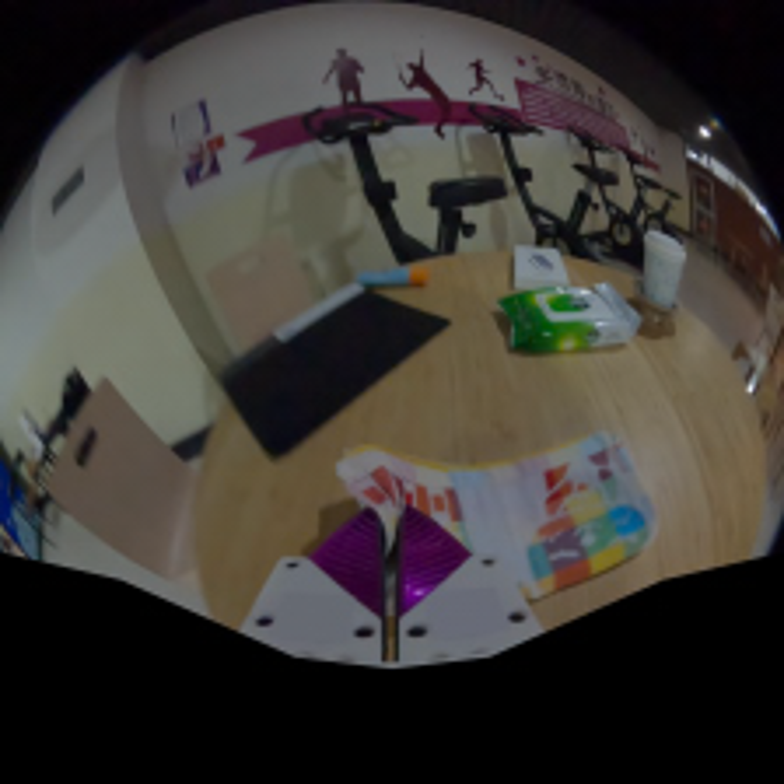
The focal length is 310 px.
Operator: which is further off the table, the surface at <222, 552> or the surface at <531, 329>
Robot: the surface at <531, 329>
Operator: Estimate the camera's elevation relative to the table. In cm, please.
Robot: 25.7 centimeters
